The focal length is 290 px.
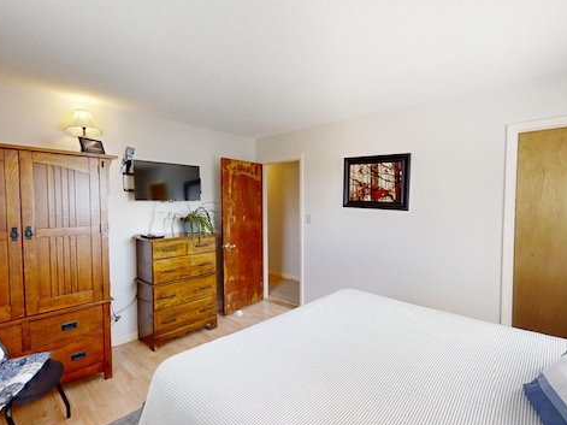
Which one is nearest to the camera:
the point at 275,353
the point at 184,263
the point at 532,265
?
the point at 275,353

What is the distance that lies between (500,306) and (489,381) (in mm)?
1435

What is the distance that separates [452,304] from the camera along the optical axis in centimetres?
238

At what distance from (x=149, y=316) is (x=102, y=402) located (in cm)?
81

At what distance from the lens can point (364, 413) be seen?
92 centimetres

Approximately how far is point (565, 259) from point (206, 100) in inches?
122

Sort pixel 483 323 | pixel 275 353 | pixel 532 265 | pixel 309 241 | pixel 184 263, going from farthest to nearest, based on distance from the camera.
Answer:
1. pixel 309 241
2. pixel 184 263
3. pixel 532 265
4. pixel 483 323
5. pixel 275 353

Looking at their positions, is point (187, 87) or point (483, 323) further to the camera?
point (187, 87)

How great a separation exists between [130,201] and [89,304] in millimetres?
1095

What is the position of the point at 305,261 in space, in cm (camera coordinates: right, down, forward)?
(30, 63, 367)

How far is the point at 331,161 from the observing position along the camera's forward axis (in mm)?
3270

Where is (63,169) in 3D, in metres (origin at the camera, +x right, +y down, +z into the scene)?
(-1.57, -0.31, 2.23)

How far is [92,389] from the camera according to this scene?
231 cm

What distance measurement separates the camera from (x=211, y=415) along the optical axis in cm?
98

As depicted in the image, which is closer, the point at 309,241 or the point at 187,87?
the point at 187,87

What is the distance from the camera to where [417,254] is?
260cm

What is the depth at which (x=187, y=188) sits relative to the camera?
3312 millimetres

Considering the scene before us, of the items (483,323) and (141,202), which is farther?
(141,202)

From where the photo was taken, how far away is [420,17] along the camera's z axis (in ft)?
4.38

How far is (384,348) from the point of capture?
1339mm

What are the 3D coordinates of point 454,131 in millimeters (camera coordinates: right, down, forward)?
(1489, -700, 2338)

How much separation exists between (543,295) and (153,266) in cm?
328

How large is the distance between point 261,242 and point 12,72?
2821 millimetres
